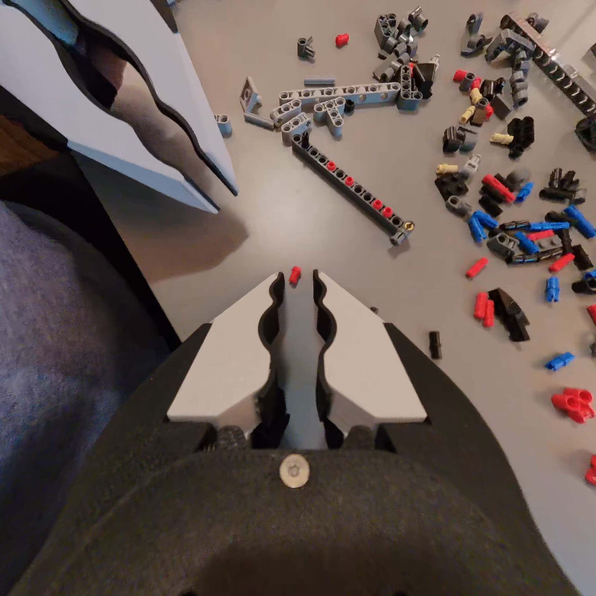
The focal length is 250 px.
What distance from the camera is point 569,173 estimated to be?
0.17 meters

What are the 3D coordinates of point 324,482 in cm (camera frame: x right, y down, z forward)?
(0.5, 3.5, 4.8)

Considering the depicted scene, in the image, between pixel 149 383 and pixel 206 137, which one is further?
pixel 206 137

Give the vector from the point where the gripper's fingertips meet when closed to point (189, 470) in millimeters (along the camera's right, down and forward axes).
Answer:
(-22, 49, -103)

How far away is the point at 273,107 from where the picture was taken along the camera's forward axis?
0.610ft

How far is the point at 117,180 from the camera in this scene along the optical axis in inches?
6.78

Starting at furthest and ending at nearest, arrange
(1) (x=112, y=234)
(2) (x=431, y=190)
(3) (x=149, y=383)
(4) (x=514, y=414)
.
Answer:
(1) (x=112, y=234) > (2) (x=431, y=190) > (4) (x=514, y=414) > (3) (x=149, y=383)

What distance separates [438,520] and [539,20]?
339 mm

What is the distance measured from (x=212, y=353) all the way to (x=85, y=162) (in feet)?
0.63

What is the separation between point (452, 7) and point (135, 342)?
0.36 metres

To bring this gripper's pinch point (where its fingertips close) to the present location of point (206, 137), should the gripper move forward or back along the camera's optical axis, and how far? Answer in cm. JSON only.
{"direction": "back", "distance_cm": 3.2}

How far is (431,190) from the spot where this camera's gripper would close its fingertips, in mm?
109

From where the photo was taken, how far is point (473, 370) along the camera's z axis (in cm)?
14.3

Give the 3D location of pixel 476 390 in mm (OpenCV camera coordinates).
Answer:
(101, 52, 140)

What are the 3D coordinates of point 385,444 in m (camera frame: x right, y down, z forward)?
(0.021, 0.036, 0.062)

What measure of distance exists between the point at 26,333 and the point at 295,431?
14.0 centimetres

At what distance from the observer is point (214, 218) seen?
16.6 cm

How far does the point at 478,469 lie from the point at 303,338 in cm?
10.2

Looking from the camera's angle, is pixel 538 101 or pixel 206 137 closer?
pixel 206 137

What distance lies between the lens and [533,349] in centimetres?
14.5

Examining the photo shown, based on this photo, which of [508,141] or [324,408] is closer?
[324,408]

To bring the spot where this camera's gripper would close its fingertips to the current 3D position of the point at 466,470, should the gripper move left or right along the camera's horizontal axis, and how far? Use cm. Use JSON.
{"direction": "right", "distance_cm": 3.5}

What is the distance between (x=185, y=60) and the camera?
4.24 inches

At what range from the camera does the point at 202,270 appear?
0.16m

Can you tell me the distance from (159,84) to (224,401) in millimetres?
132

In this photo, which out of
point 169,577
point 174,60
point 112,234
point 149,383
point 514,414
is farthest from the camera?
point 112,234

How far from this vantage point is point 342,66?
194 millimetres
